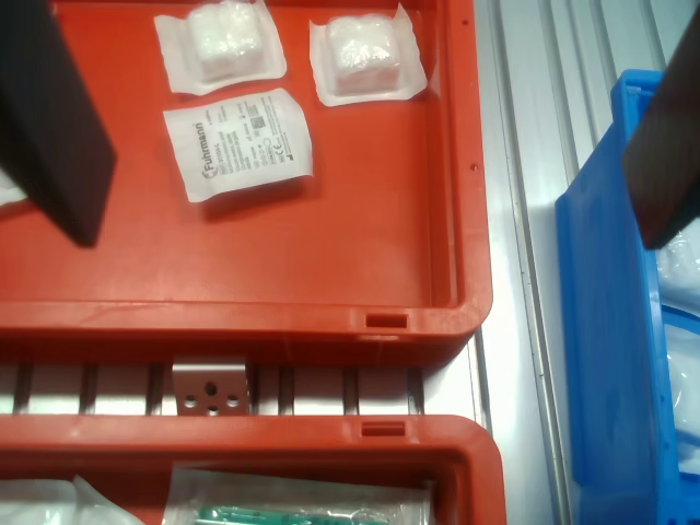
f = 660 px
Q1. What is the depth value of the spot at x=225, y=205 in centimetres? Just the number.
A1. 45.1

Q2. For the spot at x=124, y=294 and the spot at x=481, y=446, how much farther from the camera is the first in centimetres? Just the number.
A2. 10.3

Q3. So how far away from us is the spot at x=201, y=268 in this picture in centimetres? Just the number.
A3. 43.4

